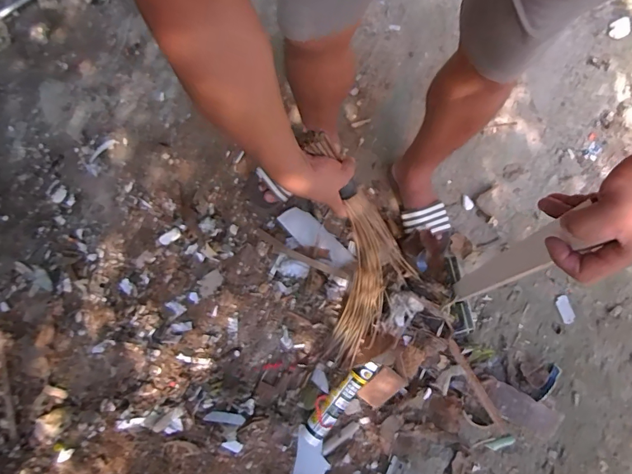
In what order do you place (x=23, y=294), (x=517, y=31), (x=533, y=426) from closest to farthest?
(x=517, y=31), (x=533, y=426), (x=23, y=294)

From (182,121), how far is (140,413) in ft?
2.417

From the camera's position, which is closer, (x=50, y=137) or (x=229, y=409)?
(x=229, y=409)

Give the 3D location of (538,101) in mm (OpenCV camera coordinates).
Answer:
(594, -362, 1074)

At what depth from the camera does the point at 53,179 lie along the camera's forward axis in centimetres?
107.0

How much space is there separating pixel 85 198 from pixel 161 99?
1.098 ft

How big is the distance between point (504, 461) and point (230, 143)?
0.963m

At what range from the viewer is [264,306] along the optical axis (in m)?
0.967

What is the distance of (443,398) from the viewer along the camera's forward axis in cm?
85.4

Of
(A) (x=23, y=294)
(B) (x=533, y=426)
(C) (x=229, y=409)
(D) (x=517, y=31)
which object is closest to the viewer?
(D) (x=517, y=31)

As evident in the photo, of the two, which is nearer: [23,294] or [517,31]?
[517,31]

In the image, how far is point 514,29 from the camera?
1.687 feet

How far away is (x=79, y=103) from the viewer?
43.36 inches

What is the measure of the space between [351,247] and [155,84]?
70.4cm

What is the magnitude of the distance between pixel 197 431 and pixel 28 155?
2.794 ft

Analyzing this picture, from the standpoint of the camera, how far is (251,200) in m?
1.016

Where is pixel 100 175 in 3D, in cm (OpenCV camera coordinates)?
(-57.2, -16.4, 107.0)

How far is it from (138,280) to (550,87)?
1.192 meters

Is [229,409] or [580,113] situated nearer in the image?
[229,409]

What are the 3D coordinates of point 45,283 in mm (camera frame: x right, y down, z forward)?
(-678, 117, 1008)

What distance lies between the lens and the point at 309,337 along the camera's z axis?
0.936 meters

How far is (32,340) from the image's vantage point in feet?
3.241

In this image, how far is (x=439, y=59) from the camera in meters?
1.097
